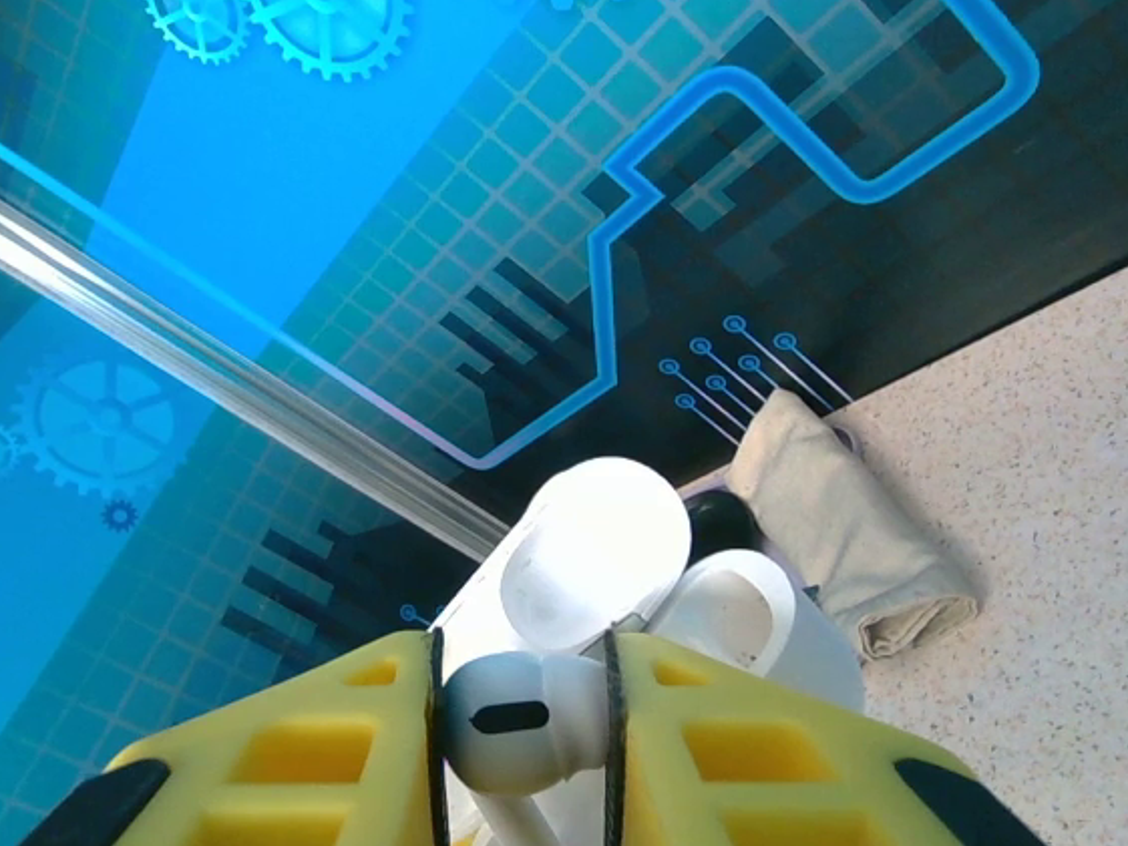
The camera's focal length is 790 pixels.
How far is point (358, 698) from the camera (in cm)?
7.4
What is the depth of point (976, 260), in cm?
54.7
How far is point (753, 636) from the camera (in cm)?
10.3
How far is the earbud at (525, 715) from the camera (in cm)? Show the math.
True size ≈ 1.4 cm
Endpoints: (525, 654), (525, 794)
Apparent size = 794 − 654 = 140 px
Distance from the camera = focal length × true size / apparent size = 790 × 1.4 / 140 = 7.9 cm
